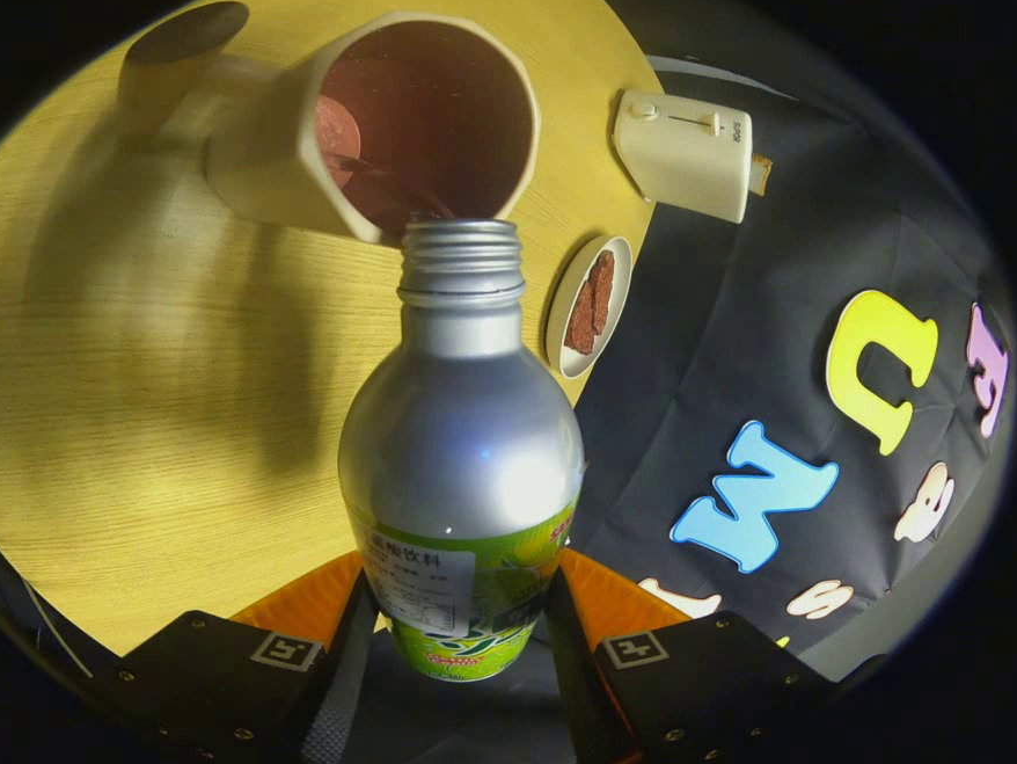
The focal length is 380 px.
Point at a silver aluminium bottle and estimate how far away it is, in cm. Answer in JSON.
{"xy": [462, 431], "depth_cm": 7.6}
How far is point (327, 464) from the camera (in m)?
0.286
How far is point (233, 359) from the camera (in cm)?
18.9
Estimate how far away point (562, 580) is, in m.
0.115
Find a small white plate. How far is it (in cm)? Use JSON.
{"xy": [590, 304], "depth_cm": 44.8}
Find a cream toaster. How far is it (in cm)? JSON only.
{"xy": [686, 153], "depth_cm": 26.0}
